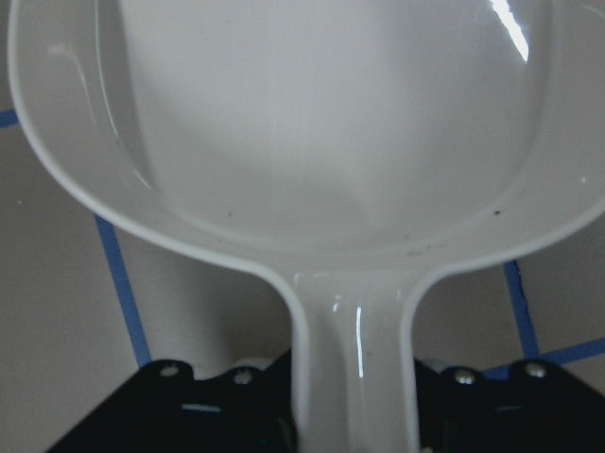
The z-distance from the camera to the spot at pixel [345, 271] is 5 in.
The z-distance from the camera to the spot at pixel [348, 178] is 9 in.
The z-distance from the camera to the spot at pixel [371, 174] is 9 in.
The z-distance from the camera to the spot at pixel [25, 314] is 11 in.
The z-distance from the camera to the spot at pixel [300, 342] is 5 in.
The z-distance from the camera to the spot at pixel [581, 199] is 6 in.
